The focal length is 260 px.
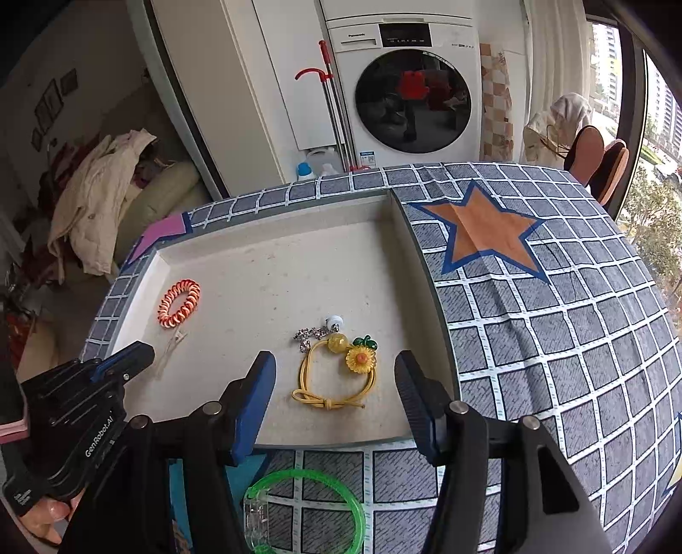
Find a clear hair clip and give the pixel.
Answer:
(173, 346)

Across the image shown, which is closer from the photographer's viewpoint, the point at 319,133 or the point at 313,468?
the point at 313,468

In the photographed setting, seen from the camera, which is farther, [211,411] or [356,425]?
[356,425]

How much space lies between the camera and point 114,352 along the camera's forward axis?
18.8 centimetres

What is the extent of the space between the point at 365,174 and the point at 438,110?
888mm

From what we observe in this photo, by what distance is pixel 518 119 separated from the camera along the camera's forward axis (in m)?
0.830

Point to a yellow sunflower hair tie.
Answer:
[361,359]

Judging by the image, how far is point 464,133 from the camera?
910mm

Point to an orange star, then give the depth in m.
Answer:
(486, 235), 0.220 m

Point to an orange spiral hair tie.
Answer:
[180,303]

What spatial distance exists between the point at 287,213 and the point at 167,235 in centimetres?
24.9

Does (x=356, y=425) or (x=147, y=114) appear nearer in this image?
(x=356, y=425)

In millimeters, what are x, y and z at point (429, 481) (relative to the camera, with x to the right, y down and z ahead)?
(55, 111, 115)

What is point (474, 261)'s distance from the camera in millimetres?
203

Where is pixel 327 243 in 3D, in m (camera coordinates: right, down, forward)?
(-0.006, -0.046, 0.251)

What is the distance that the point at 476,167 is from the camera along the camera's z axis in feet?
0.955

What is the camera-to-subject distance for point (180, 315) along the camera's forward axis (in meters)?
0.219

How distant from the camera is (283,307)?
0.696 feet

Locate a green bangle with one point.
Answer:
(307,476)

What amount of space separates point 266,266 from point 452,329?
176mm

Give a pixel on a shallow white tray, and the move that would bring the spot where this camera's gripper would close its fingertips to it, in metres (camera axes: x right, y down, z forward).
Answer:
(410, 239), offset (0.058, -0.076, 0.067)

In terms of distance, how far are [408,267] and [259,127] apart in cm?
85.0

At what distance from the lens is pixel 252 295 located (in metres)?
0.228
